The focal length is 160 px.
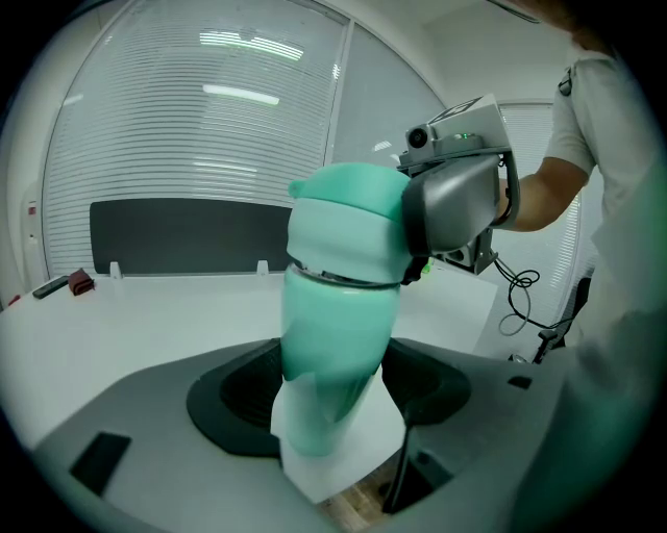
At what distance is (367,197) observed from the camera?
50 millimetres

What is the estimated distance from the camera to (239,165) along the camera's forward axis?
445 mm

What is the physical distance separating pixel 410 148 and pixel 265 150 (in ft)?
1.865

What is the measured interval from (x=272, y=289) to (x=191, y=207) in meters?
0.373

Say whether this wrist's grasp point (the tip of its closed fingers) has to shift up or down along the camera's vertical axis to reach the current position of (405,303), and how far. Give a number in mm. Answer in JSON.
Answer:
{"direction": "down", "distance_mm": 77}

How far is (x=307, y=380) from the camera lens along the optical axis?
2.71 inches

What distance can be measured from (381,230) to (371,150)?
89.6cm

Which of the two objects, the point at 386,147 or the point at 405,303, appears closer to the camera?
the point at 405,303

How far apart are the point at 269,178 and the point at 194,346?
55.2 cm

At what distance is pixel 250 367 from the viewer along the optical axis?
5.4 centimetres

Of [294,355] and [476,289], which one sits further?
[476,289]

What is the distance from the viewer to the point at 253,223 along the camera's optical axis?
50.4 cm

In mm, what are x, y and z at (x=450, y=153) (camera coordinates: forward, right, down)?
(86, 88, -82)

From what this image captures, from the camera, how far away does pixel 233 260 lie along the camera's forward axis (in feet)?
1.637

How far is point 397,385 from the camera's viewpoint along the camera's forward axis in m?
0.068

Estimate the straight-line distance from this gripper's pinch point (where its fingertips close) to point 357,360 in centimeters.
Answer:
4.8

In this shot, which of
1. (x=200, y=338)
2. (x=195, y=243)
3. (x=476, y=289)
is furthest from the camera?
(x=476, y=289)

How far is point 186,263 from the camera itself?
0.413m

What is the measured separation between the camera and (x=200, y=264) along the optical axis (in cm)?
44.1

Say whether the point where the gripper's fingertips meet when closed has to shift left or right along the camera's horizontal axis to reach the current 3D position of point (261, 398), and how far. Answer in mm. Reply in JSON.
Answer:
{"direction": "left", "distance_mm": 43}

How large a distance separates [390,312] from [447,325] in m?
0.446

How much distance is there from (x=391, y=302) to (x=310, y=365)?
0.155 ft

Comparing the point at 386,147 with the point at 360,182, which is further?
the point at 386,147

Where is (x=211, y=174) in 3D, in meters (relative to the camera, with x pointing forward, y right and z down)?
(0.405, -0.404, -0.299)

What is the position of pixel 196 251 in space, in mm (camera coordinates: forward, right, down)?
(423, -447, -41)

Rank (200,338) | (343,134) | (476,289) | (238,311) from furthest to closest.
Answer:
(476,289) > (343,134) > (238,311) > (200,338)

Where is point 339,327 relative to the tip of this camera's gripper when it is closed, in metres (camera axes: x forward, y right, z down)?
(-0.053, -0.005, -0.029)
